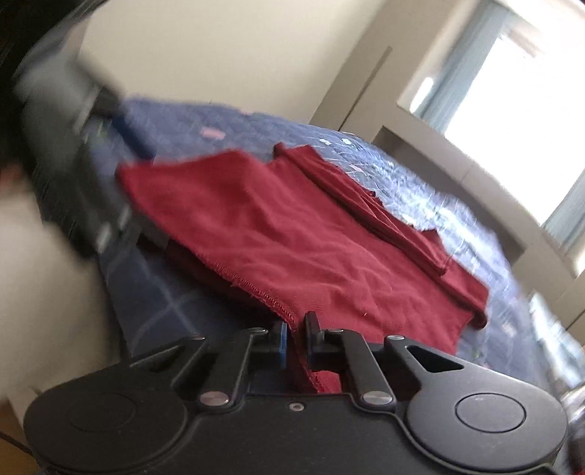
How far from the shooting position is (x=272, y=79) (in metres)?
1.609

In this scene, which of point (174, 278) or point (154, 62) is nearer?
point (174, 278)

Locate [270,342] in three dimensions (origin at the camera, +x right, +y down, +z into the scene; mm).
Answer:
(-8, 38, 95)

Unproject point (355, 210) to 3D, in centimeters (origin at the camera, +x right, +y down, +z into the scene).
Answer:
(10.4, -4.6, 45.2)

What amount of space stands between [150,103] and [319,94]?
1.878 m

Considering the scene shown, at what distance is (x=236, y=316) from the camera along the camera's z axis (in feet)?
0.577

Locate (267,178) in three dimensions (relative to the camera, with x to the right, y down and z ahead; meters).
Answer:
(-0.033, -0.080, 0.370)

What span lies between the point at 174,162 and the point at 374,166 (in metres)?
0.798

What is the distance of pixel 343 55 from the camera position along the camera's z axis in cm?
184.1

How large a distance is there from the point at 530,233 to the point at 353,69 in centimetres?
179.1

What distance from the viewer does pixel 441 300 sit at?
353mm

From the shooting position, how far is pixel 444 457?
33mm

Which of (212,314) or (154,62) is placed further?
(154,62)

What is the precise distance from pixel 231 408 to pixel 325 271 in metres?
0.205

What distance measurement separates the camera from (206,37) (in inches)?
42.49

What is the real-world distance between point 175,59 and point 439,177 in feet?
6.200

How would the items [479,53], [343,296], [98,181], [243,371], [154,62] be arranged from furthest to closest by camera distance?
[479,53] → [154,62] → [343,296] → [98,181] → [243,371]

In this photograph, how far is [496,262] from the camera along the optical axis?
2.762ft

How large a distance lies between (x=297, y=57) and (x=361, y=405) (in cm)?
198.0

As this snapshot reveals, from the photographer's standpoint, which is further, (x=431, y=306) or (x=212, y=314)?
(x=431, y=306)

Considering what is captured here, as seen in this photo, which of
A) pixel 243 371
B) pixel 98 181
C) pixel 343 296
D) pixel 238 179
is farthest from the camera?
pixel 238 179

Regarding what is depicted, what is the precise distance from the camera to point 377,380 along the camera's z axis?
0.061 m

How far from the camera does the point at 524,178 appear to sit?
1658mm
